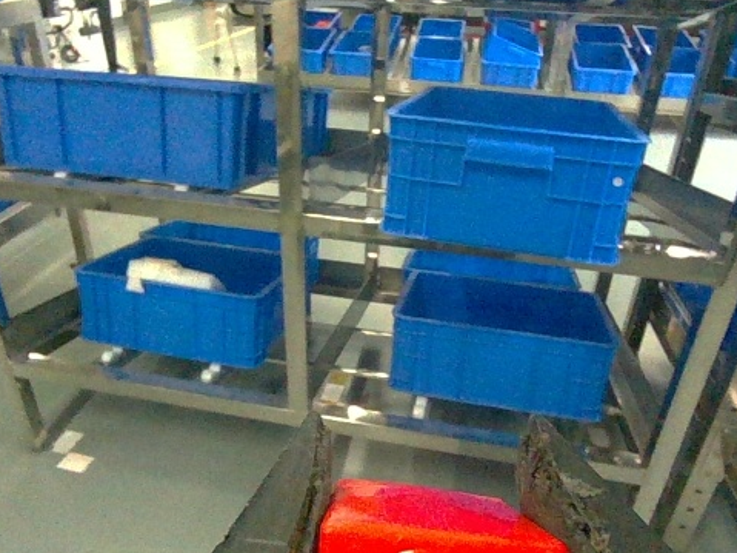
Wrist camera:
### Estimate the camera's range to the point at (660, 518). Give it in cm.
roughly 122.2 cm

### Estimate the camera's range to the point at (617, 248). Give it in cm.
roughly 80.4 cm

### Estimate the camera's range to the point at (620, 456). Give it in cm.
roughly 112.9 cm

